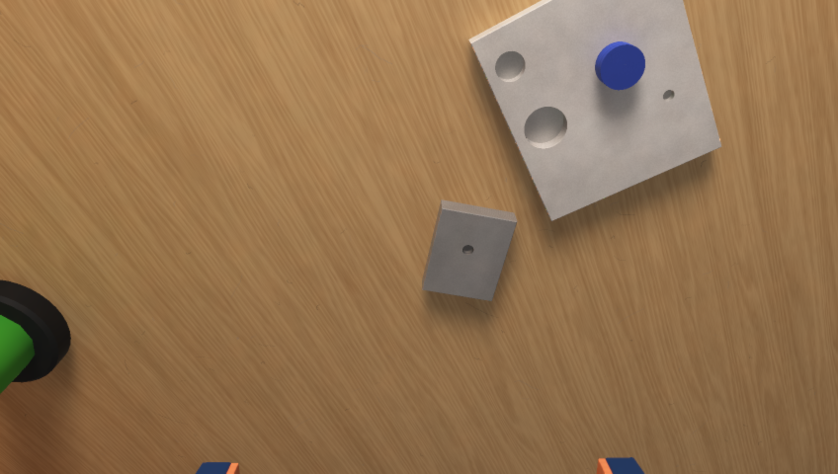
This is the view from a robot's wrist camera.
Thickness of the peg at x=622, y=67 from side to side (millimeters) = 26mm
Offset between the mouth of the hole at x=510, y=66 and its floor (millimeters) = 8mm
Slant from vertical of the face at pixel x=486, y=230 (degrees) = 90°
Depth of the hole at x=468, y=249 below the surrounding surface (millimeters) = 6mm
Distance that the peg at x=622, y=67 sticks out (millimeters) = 11mm
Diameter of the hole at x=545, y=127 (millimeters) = 27mm
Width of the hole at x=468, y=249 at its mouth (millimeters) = 8mm
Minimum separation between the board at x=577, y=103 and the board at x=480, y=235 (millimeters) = 21mm
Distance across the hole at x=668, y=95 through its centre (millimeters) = 7mm
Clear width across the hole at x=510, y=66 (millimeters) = 18mm
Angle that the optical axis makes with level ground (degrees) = 62°
